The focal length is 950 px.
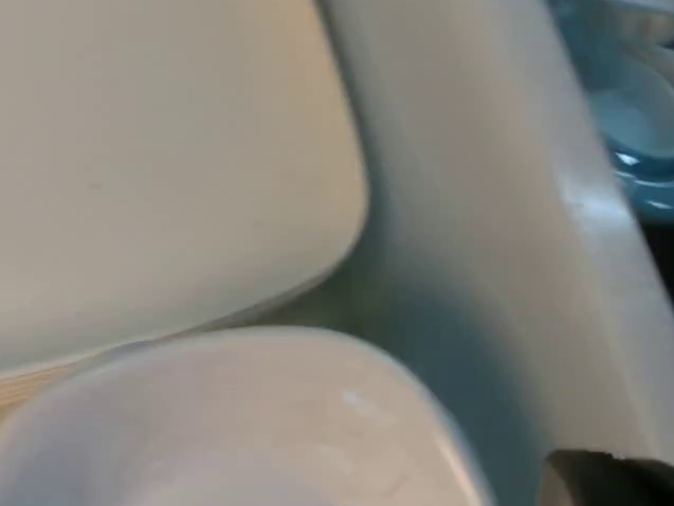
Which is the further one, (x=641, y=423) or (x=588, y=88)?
(x=588, y=88)

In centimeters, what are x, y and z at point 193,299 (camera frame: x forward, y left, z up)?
(28.7, 4.4, -1.4)

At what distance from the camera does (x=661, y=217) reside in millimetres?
310

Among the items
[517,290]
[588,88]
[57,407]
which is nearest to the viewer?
[57,407]

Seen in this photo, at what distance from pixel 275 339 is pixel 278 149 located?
0.093m

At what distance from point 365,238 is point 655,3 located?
5.61 inches

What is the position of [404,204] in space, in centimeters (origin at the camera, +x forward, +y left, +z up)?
(30.7, -2.1, 1.5)

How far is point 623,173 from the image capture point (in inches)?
12.60

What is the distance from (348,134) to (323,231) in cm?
3.3

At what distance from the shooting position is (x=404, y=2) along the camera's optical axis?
0.280 meters

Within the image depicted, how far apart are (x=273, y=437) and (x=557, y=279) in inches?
3.22

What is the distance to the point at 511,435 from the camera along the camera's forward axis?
281mm

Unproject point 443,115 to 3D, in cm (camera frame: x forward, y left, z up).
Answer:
(27.6, -3.0, 3.9)

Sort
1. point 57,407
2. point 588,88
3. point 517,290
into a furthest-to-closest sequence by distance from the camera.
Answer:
point 588,88, point 517,290, point 57,407

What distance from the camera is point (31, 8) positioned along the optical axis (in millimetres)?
301

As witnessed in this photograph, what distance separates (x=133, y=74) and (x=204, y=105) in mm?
25

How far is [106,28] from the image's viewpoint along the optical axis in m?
0.304

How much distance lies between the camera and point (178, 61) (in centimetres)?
30.6

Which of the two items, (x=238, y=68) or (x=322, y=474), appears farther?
(x=238, y=68)

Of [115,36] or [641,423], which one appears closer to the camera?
[641,423]

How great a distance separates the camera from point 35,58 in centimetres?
29.8

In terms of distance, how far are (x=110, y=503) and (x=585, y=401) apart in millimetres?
121

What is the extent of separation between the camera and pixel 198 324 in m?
0.285
